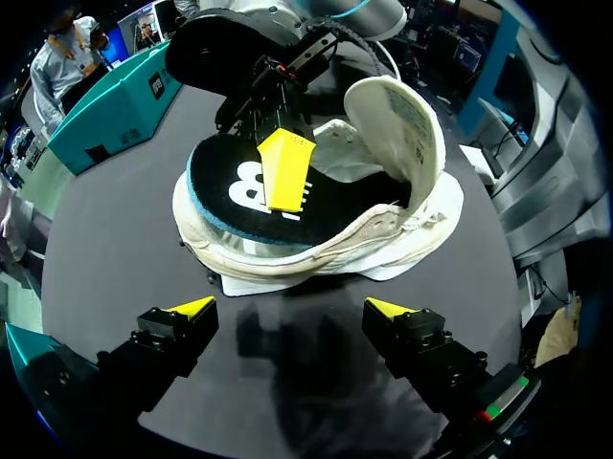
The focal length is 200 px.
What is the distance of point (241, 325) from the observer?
17.1cm

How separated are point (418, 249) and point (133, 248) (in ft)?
1.050

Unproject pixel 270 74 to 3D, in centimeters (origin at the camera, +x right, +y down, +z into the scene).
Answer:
(-1.9, -9.9, 10.0)

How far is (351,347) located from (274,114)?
19.8cm

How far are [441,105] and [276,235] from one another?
2.858 meters

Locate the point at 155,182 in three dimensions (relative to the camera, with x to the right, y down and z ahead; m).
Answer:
(-0.212, -0.069, 0.237)

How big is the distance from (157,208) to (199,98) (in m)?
0.279

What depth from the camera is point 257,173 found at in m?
0.103

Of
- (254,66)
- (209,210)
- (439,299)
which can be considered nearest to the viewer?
(209,210)

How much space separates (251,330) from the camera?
0.557ft

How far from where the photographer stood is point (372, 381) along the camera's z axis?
14.9cm

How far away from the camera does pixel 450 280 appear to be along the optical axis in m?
0.190

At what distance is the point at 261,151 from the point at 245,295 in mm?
137

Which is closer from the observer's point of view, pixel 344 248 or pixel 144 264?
pixel 344 248

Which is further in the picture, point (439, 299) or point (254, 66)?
point (439, 299)

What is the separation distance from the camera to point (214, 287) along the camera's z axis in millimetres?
185

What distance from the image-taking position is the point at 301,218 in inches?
4.40

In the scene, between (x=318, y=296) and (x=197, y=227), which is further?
(x=318, y=296)

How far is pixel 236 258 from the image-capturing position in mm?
117

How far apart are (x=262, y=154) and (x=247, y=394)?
0.670 feet

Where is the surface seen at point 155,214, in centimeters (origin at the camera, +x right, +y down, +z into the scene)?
(-18.9, -1.9, 21.6)

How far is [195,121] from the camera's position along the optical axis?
0.964ft

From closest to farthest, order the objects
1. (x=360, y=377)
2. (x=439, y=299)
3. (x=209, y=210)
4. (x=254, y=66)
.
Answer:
1. (x=209, y=210)
2. (x=254, y=66)
3. (x=360, y=377)
4. (x=439, y=299)
